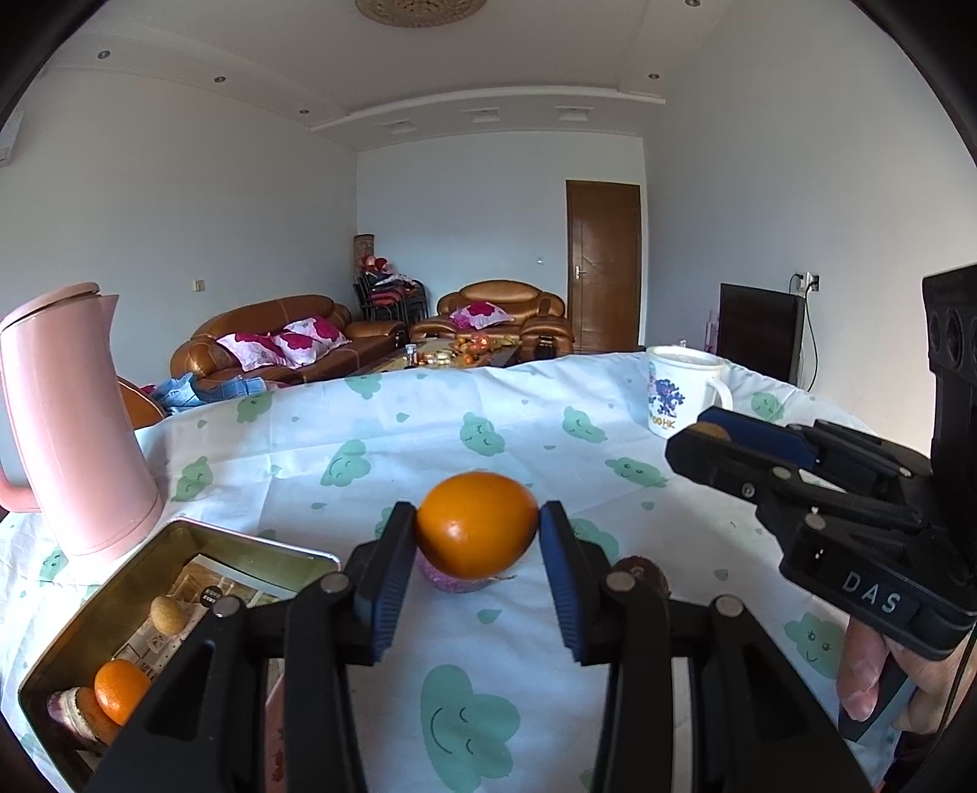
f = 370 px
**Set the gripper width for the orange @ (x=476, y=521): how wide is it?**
Around 0.036 metres

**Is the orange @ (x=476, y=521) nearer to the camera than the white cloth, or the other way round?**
The orange

